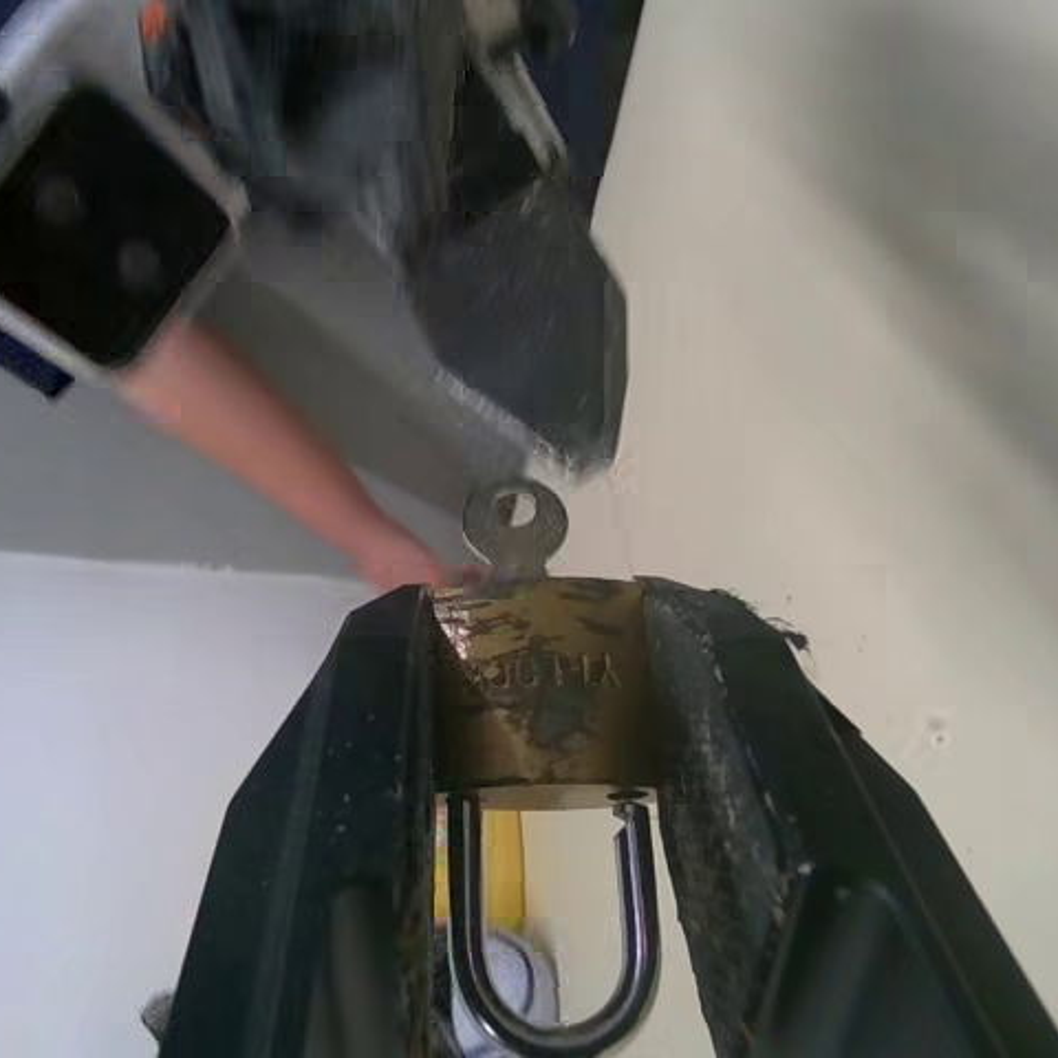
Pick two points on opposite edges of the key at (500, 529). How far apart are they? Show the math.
True span: about 1.4 cm
Opposite edges: (463, 529), (567, 529)
Span in pixels = 567 - 463 = 104 px
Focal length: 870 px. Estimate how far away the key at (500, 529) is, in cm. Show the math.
Distance from the camera = focal length * true span / span in pixels = 870 * 1.4 / 104 = 11.7 cm
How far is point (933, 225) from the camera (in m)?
0.23
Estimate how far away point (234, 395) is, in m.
0.69
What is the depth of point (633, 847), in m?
0.10
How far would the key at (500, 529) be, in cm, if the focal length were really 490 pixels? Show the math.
Distance from the camera = focal length * true span / span in pixels = 490 * 1.4 / 104 = 6.6 cm
